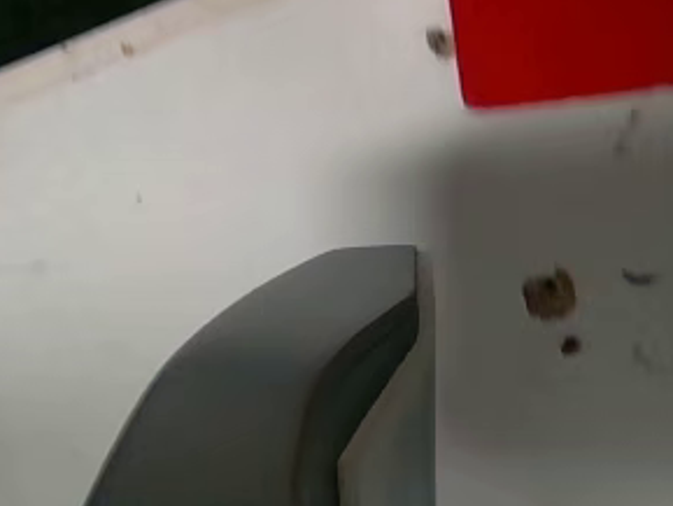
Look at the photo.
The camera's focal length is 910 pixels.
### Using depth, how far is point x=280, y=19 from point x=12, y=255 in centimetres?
about 7.2 cm

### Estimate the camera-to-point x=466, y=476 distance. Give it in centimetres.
about 21.1 cm

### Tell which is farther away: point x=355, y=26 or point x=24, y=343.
point x=24, y=343

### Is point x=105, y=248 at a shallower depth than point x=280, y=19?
no

